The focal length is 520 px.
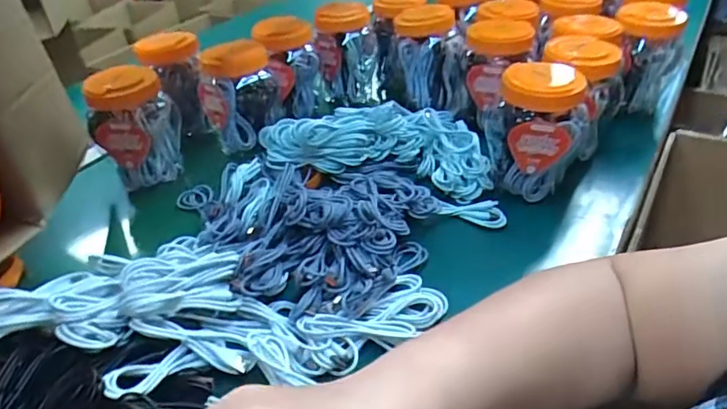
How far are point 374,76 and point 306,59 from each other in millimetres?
178

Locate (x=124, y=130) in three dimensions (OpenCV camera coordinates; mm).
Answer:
(-316, -98, 690)

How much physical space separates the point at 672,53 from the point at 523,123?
393 mm

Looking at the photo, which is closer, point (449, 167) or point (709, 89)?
point (449, 167)

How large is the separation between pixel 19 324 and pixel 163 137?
0.363 m

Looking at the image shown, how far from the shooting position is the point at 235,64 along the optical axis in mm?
754

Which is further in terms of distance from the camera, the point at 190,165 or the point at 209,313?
the point at 190,165

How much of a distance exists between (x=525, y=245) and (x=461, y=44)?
367mm

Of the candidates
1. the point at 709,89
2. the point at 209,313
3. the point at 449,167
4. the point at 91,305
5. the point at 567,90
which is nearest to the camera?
the point at 91,305

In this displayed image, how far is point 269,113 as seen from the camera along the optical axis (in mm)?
799

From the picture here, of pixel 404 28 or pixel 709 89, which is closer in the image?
pixel 404 28

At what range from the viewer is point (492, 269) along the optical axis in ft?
2.239

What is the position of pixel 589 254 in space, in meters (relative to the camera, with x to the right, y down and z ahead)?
(0.296, 0.066, 0.686)

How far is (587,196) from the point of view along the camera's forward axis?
0.714 meters

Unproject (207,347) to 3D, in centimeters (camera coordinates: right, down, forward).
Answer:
(-14.2, 13.0, 47.6)

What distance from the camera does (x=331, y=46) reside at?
87.8 cm

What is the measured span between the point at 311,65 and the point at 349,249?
1.408ft

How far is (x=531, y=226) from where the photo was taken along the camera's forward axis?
66.7 centimetres

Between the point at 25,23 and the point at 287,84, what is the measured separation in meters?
0.362

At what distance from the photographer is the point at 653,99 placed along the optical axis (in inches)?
34.33

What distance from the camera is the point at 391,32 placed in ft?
3.004

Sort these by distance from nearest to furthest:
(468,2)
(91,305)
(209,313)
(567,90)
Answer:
(91,305) < (209,313) < (567,90) < (468,2)

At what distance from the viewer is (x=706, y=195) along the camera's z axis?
724 mm
